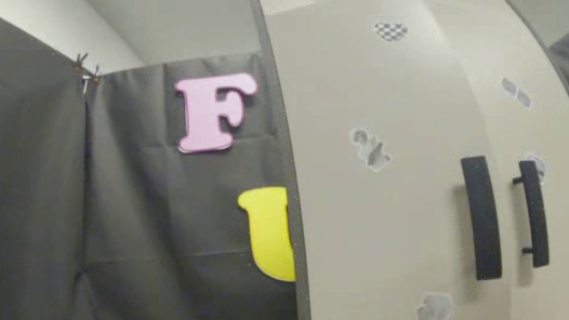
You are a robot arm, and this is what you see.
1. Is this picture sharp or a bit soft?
It looks a bit soft and grainy, though the main shapes are still easy to make out.
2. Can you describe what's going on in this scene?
A pale cabinet-like unit with black handles and a few grey and white stickers fills the right side. Behind it hangs dark, creased sheeting decorated with a pink letter F and a partly hidden yellow shape. A plain, light-coloured surface shows above the sheeting.
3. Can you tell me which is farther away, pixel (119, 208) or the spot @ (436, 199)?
I think pixel (119, 208).
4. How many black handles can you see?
Two black handles.
